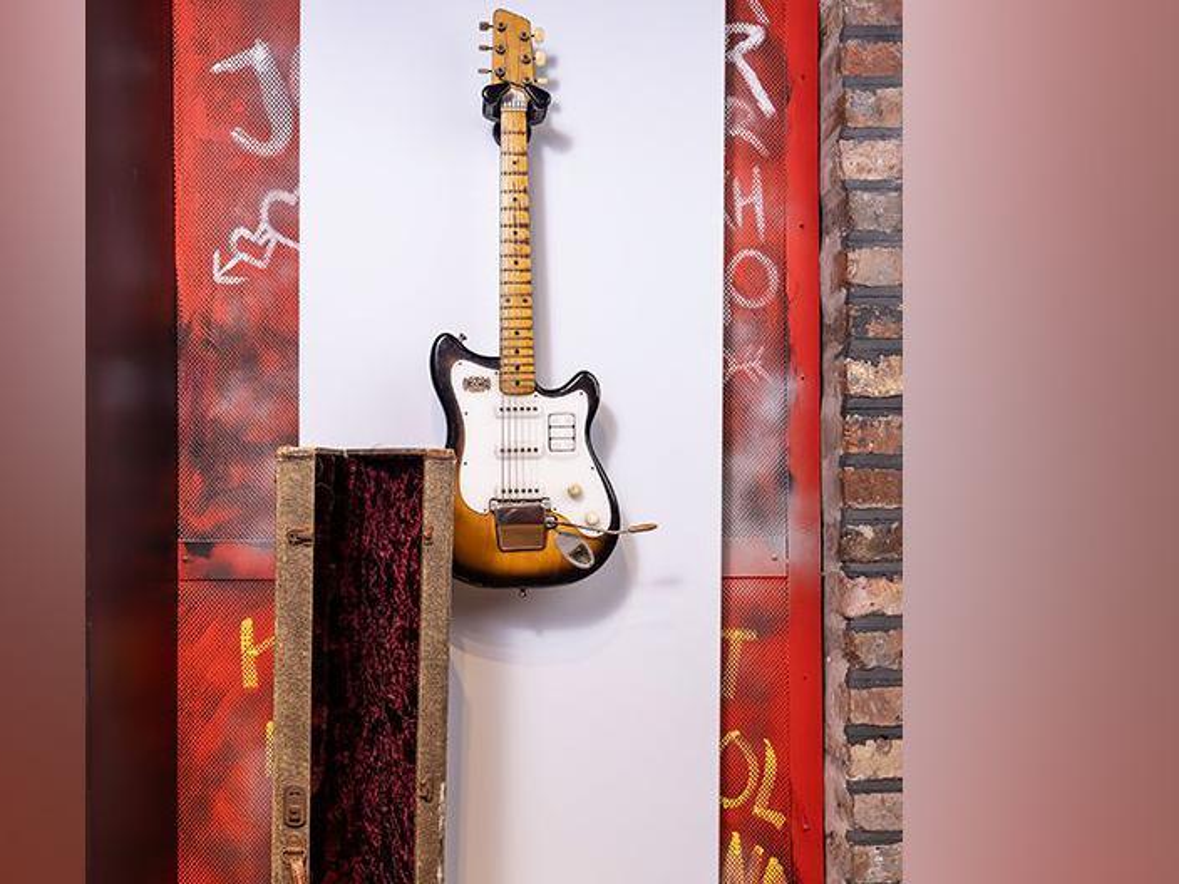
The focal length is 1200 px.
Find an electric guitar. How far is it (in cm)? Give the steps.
Location: (501, 397)
Edge pixels: (501, 10), (531, 583)
Span in pixels = sqrt((531 - 501)^2 + (583 - 10)^2) = 574 px
True span ≈ 98.3 cm
Distance from the camera = focal length * true span / span in pixels = 1200 * 98.3 / 574 = 205.5 cm
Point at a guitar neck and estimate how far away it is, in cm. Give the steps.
Location: (514, 253)
Edge pixels: (511, 89), (518, 394)
Span in pixels = sqrt((518 - 511)^2 + (394 - 89)^2) = 305 px
True span ≈ 52.3 cm
Distance from the camera = focal length * true span / span in pixels = 1200 * 52.3 / 305 = 205.8 cm
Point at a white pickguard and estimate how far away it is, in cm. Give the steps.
Location: (526, 447)
Edge pixels: (449, 379), (617, 526)
Span in pixels = sqrt((617 - 449)^2 + (526 - 379)^2) = 223 px
True span ≈ 38.3 cm
Distance from the camera = focal length * true span / span in pixels = 1200 * 38.3 / 223 = 206.1 cm
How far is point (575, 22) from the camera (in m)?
2.138
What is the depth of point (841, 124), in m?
2.096
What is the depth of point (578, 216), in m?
2.147
